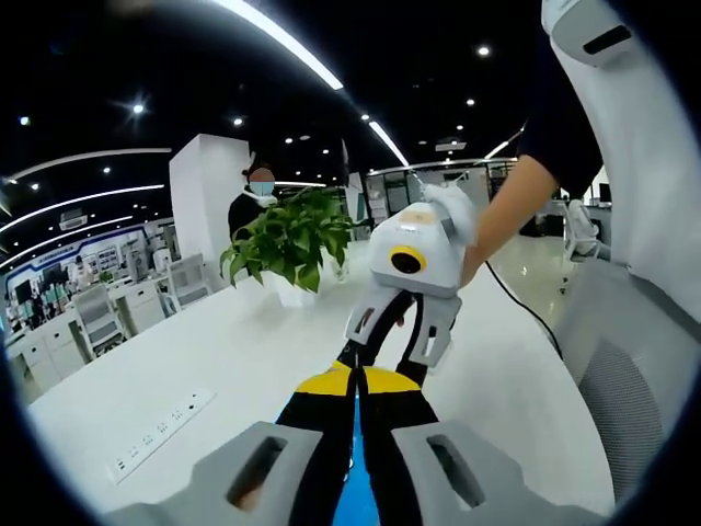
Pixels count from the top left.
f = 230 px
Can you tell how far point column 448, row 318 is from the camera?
175 millimeters
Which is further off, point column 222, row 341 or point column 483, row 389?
point column 222, row 341
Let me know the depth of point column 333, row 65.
2144 millimeters
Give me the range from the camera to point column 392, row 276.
186 millimeters
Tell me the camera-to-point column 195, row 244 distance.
2796 millimeters
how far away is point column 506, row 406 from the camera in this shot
207 millimeters
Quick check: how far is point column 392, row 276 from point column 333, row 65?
3234 millimeters
